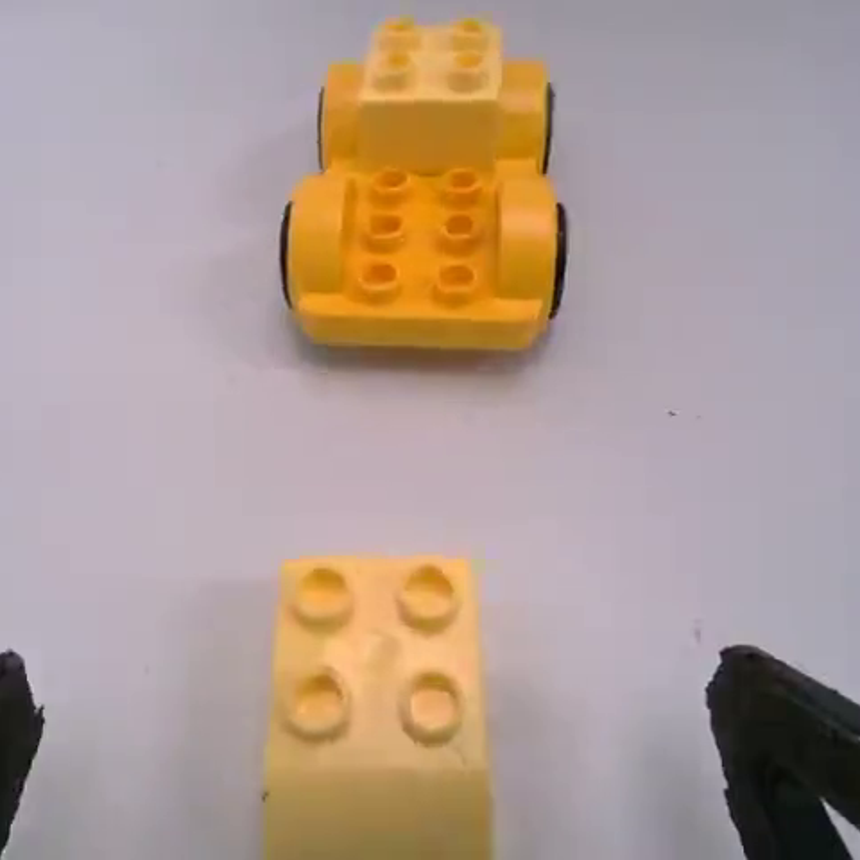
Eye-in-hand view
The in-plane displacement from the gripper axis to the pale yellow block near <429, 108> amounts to 1.2 cm to the right and 7.0 cm up.
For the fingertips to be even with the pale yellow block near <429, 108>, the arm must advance 10.4 cm.
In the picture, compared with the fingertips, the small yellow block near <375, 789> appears lower.
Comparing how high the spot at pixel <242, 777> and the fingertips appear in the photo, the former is lower.
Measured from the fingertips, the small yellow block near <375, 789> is 1.3 cm away.
